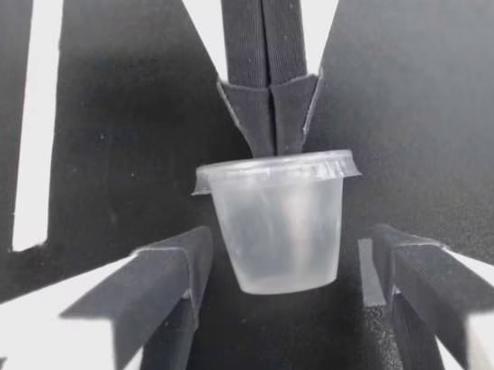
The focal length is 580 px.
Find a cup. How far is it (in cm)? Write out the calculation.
Pixel: (279, 226)
Opposite edges: (274, 156), (284, 294)
Apparent size = √((284 − 274)² + (294 − 156)²) = 138 px
Real size ≈ 3.6 cm
Distance from the camera = focal length × real size ÷ apparent size = 580 × 3.6 ÷ 138 = 15.1 cm
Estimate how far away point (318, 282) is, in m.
0.150
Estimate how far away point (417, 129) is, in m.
0.192
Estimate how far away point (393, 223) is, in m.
0.180
